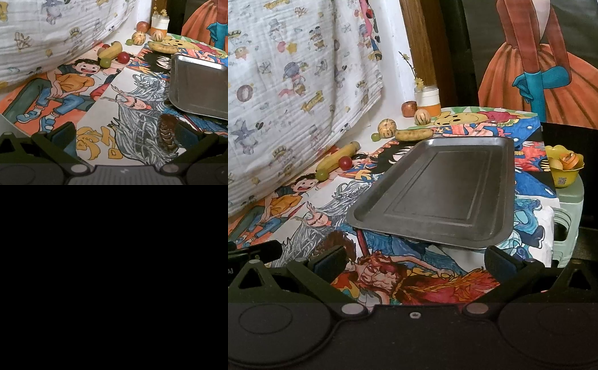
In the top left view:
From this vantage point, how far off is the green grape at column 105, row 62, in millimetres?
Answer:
368 millimetres
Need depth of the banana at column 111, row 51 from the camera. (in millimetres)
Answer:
397 millimetres
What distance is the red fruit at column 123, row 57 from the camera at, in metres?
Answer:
0.394 metres
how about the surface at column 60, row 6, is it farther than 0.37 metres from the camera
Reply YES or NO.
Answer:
NO
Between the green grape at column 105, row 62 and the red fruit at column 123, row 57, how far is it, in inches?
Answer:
2.2 inches
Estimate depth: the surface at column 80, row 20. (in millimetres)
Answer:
319 millimetres
